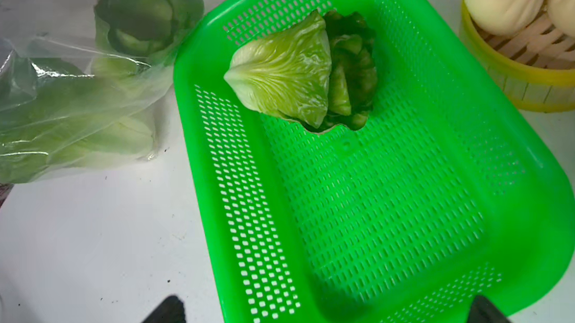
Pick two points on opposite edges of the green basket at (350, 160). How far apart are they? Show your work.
Actual size ≈ 26.7 cm
Opposite edges: (205, 236), (495, 85)
Size in pixels = √((495 - 205)² + (236 - 85)²) = 327 px
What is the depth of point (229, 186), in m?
0.351
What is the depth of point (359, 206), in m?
0.370
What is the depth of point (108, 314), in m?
0.427
